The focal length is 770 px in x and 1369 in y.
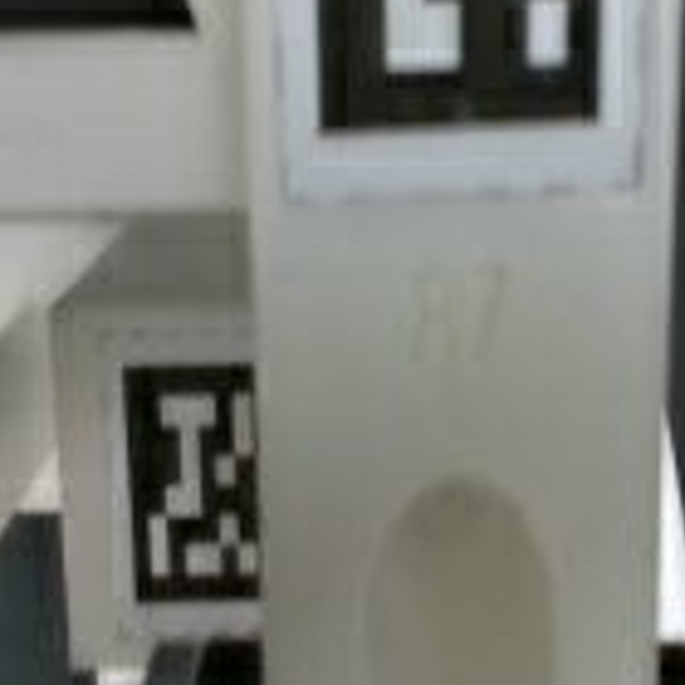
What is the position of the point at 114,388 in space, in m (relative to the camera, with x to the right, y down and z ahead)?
(-0.031, 0.004, 0.110)

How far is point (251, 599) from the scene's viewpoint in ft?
0.373

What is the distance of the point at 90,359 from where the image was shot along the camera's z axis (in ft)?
0.360

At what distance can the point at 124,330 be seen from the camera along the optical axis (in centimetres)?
10.8

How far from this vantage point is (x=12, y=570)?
23.0 cm

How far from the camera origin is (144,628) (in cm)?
11.6

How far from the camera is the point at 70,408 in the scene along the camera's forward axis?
11.1 cm

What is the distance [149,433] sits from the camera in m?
0.111

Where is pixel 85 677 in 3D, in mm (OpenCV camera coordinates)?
(-74, 54, 234)

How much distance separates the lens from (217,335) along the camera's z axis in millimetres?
107

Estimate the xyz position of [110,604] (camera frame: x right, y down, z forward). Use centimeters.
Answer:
(-3.3, 2.1, 11.5)

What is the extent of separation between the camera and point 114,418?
0.111 m
